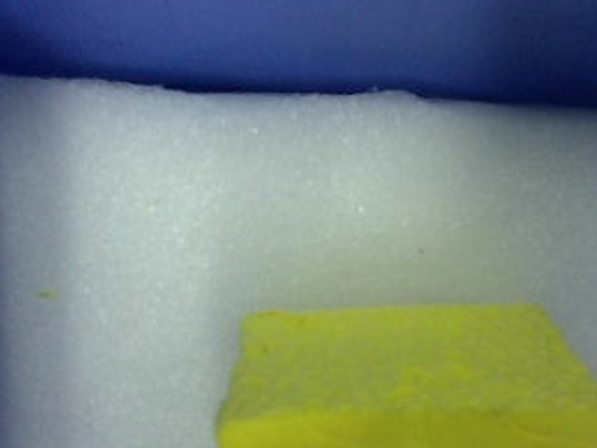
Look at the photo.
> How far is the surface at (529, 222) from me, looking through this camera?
17.5 cm
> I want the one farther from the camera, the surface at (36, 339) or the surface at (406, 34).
The surface at (36, 339)
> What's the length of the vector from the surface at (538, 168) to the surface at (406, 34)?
4.1 cm
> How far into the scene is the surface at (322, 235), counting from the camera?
17.8 cm
